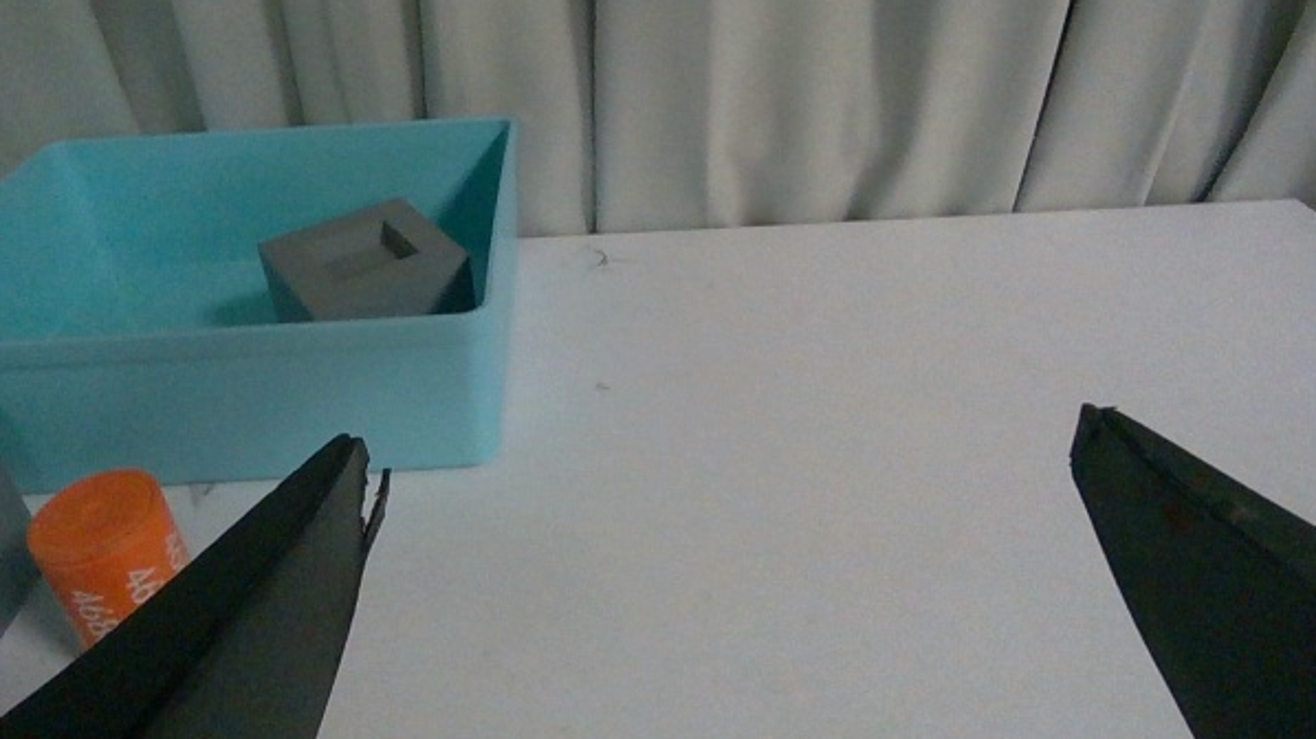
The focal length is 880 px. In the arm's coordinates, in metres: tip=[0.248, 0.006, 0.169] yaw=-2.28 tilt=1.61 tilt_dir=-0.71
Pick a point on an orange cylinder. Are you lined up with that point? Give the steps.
Orange cylinder: pixel (102, 542)
Where the gripper would land if lowered straight down: below the picture
Gap right in the picture ≈ -0.204 m
Gap up in the picture ≈ 0.155 m
Picture right, in the arm's axes = (cos(yaw), sin(yaw)) = (cos(-2.28), sin(-2.28)) = (-0.651, -0.759)
Picture up, in the arm's axes = (-sin(yaw), cos(yaw)) = (0.759, -0.651)
Move = gap right × picture right + gap up × picture up = -0.204 × (-0.651, -0.759) + 0.155 × (0.759, -0.651) = (0.250, 0.054) m
New position = tip + move = (0.248, 0.006) + (0.250, 0.054) = (0.498, 0.060) m
Length of the move = √(0.250² + 0.054²) = 0.256 m
Lined up (within 0.02 m)? 0.256 ≥ 0.02, so no
